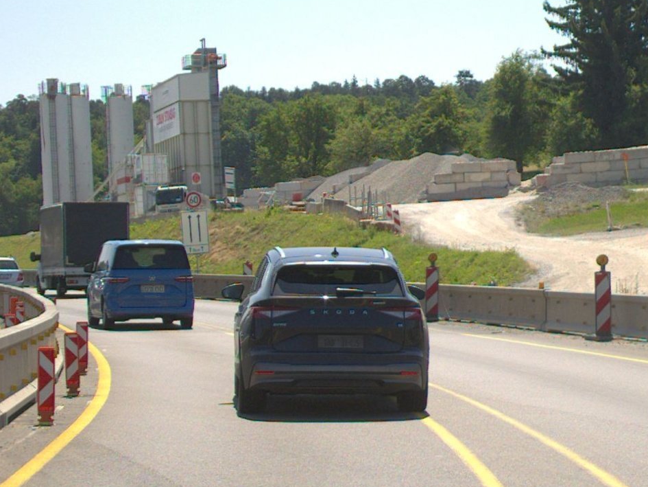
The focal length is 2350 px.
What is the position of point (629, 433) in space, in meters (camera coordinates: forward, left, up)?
(20.15, -2.63, -1.62)

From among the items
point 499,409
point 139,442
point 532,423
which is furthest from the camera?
point 499,409

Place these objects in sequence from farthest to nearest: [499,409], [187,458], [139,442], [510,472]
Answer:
1. [499,409]
2. [139,442]
3. [187,458]
4. [510,472]

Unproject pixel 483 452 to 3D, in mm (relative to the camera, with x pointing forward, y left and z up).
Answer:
(18000, -1223, -1595)

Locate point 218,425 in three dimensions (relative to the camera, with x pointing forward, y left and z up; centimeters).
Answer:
(2090, 93, -160)

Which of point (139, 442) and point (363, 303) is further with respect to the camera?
point (363, 303)

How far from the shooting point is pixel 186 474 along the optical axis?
16.2 m

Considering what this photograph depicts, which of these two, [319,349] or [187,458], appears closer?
[187,458]

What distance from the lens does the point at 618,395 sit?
25346 millimetres

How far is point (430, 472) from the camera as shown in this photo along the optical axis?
1637 centimetres

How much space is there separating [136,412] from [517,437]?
490 cm

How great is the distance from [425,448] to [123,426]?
11.5 ft

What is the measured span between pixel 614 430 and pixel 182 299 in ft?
94.4

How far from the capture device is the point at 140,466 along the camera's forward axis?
16.8 meters

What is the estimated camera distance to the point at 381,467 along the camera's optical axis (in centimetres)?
1688

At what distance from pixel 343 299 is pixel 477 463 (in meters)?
4.35

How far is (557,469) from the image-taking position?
16.7 m

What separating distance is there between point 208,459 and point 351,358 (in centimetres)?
364

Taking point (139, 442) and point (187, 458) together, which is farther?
point (139, 442)

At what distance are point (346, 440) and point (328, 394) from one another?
2.12 m

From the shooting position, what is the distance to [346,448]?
18414mm

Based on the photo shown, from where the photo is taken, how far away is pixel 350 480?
15852 millimetres

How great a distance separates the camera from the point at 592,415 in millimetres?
21965
